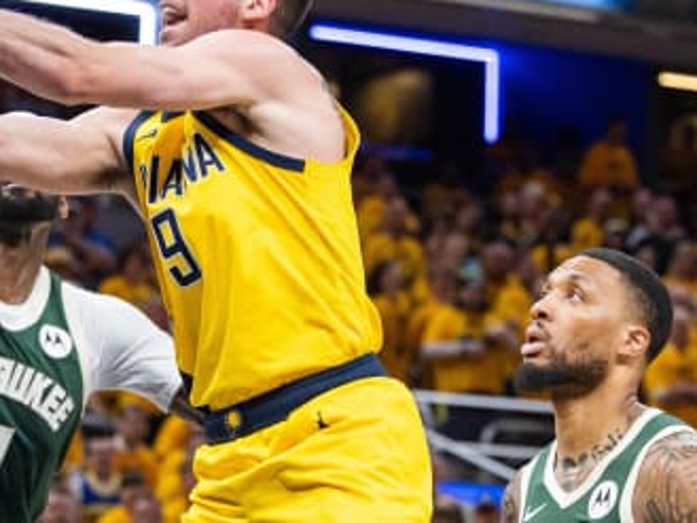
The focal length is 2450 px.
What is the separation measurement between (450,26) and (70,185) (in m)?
19.0

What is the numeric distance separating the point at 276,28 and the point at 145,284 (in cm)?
1098

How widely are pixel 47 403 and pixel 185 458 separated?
722cm

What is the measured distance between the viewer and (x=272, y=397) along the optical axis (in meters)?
5.37

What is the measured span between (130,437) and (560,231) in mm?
7145

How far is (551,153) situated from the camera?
88.7 ft

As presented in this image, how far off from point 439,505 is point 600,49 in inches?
510

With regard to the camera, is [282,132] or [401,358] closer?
[282,132]

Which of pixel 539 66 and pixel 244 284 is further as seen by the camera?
pixel 539 66

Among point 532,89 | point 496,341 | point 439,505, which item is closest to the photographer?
point 439,505

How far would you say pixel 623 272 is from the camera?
615 cm

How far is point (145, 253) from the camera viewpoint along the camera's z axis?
17.2 meters

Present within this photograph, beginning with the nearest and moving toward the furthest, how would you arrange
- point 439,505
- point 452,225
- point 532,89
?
1. point 439,505
2. point 452,225
3. point 532,89

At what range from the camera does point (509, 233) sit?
2034 cm

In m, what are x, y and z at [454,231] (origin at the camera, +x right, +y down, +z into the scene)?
(0.83, -0.23, 19.22)

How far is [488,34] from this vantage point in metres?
25.0

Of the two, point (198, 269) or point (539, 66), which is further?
point (539, 66)

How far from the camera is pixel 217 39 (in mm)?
5324

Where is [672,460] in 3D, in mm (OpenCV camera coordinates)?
(753, 463, 5731)

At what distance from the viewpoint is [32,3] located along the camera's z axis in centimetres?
2351

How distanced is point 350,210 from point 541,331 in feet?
2.80

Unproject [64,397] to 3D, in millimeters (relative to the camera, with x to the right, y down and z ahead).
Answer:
(-792, 378, 6816)

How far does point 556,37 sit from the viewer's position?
83.3 feet
